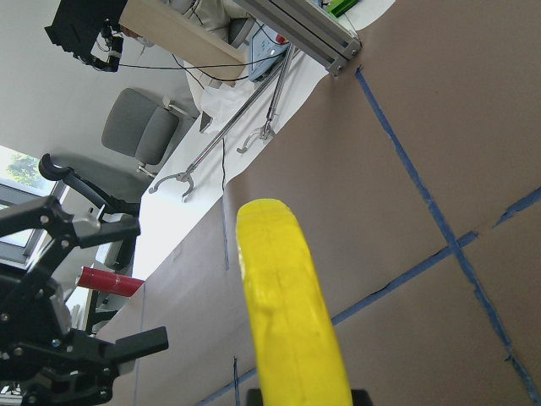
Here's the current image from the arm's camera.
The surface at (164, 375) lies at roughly 0.805 m from the camera.
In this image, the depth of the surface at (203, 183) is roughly 1.234 m.
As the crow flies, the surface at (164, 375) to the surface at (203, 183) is 0.597 m.
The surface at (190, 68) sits 1.338 m from the camera.
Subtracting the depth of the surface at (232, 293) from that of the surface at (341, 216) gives -0.159 m.
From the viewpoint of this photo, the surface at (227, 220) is 0.808 m away.
